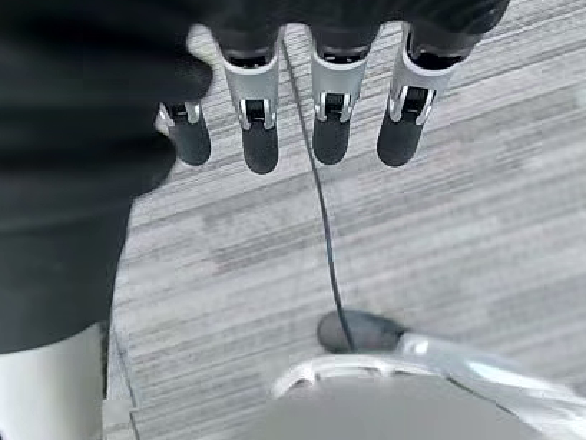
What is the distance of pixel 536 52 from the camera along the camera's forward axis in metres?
0.65

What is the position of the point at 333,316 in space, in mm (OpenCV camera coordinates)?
(53, 131, 614)

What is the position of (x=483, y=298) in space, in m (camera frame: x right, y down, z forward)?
(0.246, 0.104, 0.615)

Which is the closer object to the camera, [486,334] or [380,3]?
[380,3]

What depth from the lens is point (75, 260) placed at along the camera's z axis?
6.3 cm

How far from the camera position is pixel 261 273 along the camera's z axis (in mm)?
619

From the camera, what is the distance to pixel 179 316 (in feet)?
2.00

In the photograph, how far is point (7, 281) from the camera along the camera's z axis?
0.184ft

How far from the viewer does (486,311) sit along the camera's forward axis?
24.16 inches

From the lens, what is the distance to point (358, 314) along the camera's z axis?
0.61 meters

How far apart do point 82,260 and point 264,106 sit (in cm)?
11.8

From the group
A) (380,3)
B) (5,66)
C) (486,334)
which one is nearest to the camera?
(5,66)

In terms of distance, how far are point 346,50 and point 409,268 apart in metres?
0.51

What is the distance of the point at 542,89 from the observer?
641 millimetres

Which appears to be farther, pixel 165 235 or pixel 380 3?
pixel 165 235

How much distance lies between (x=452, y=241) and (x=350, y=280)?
0.14 m

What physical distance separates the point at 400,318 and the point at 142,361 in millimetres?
359

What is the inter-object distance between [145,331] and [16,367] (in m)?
0.58

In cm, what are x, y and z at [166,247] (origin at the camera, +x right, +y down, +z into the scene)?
(-17.7, 3.7, 61.6)

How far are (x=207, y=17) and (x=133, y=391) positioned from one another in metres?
0.63

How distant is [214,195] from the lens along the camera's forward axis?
0.62 m

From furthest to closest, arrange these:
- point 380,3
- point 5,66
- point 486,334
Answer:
point 486,334 → point 380,3 → point 5,66

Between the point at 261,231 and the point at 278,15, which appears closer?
the point at 278,15
